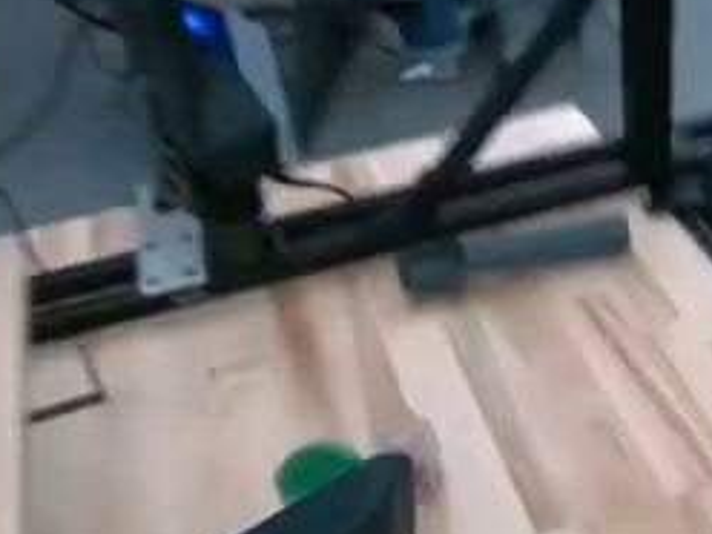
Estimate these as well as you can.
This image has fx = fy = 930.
Prompt: How much greater is the camera distance to the spot at [30, 50] than to the spot at [274, 348] in millimetres? Leave out the unit.
Response: 3037

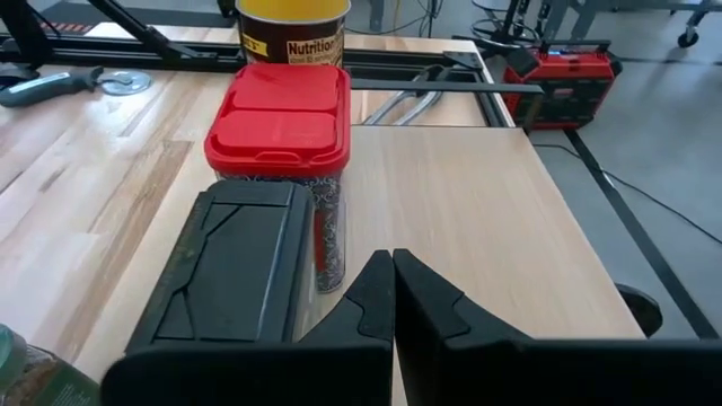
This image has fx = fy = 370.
Prompt: How much greater is the camera distance to the spot at [135, 79] than to the spot at [467, 169] in millimetres? Leave out the unit.
Response: 351

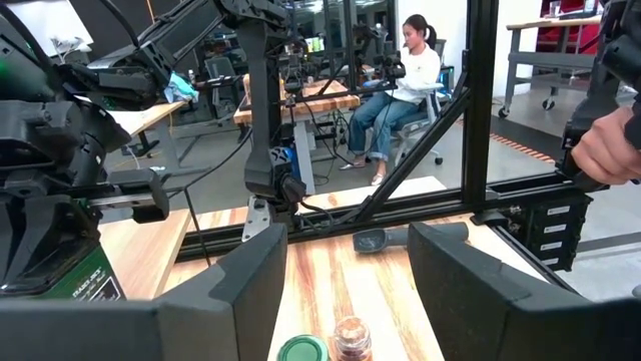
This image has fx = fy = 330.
Prompt: How much greater is the camera distance to the spot at [201, 262] than to the spot at [41, 99] in millimetres? Leave out the unit.
Response: 322

